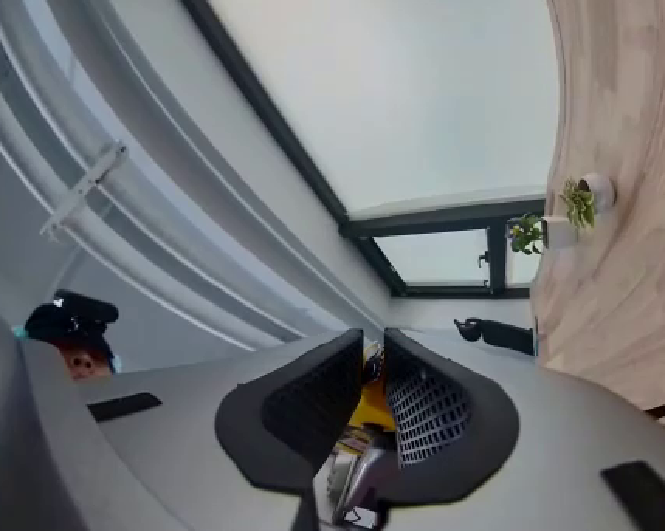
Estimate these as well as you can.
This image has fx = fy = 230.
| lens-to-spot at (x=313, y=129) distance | 966 millimeters |
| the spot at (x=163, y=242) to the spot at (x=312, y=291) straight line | 966 millimeters |
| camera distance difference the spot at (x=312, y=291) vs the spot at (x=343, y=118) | 767 millimeters |
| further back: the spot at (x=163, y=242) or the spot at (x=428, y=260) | the spot at (x=428, y=260) |
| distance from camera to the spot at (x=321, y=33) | 576 millimeters |
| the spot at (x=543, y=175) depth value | 726 millimeters |
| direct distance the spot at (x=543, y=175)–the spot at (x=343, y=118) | 938 millimeters |
